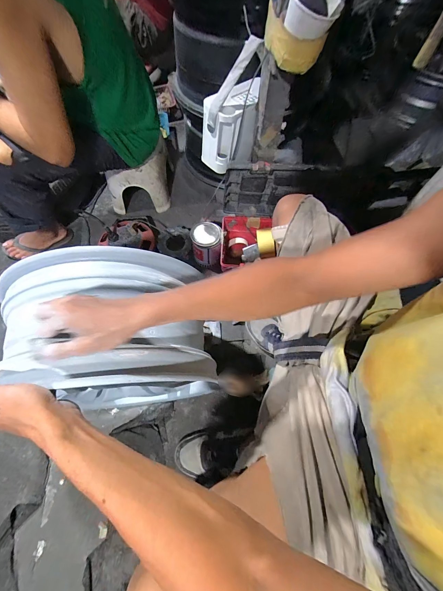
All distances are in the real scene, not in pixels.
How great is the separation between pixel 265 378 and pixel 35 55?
2.883 feet

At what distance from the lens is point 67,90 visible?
500mm

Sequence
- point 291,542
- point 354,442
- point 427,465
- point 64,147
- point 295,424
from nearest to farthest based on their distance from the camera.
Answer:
point 427,465 < point 291,542 < point 354,442 < point 295,424 < point 64,147

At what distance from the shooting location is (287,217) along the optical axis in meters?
0.554

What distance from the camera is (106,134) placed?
2.048ft

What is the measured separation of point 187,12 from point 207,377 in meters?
0.929

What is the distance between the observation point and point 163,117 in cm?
107.3

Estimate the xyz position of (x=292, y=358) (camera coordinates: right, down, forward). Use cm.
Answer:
(12.5, 11.3, 47.0)

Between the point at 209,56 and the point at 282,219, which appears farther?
the point at 209,56

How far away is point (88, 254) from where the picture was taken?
14.67 inches

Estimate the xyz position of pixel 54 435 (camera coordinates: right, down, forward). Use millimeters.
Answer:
(-173, 143, 243)

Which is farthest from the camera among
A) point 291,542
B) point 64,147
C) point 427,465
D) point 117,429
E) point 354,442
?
point 117,429

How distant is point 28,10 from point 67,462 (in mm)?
691

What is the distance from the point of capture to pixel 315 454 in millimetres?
374

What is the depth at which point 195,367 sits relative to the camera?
0.402m

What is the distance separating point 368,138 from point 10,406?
52.41 inches

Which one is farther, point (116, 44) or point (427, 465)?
point (116, 44)

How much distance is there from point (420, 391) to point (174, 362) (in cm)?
27.7

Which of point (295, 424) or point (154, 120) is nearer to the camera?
point (295, 424)

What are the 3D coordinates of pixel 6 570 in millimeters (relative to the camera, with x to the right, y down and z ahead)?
(-489, 614, 538)

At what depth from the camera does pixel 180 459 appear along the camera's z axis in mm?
611

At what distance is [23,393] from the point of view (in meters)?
0.258

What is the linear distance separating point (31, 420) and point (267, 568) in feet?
0.844
